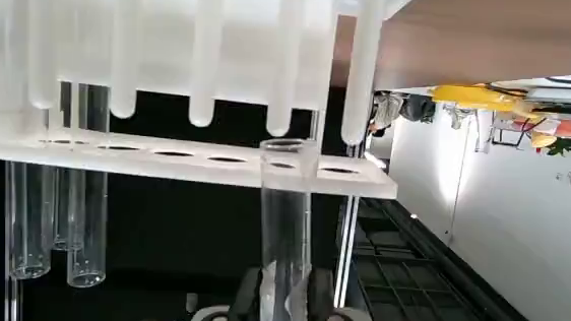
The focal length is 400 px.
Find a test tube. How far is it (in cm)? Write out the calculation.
Location: (290, 161)
Edge pixels: (263, 269), (310, 269)
Apparent span = 310 - 263 = 47 px
Actual span ≈ 1.7 cm
Depth = focal length * actual span / apparent span = 400 * 1.7 / 47 = 14.5 cm
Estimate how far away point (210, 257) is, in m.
1.44
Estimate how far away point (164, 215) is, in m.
1.40
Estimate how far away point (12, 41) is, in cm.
15.1
